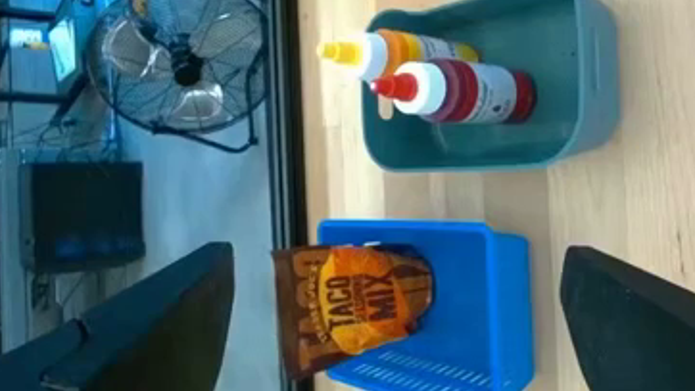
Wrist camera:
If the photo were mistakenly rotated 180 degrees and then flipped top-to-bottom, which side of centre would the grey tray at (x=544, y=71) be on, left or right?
Left.

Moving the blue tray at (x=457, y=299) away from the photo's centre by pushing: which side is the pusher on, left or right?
Left.

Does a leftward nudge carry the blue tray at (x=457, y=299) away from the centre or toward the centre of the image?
Toward the centre.

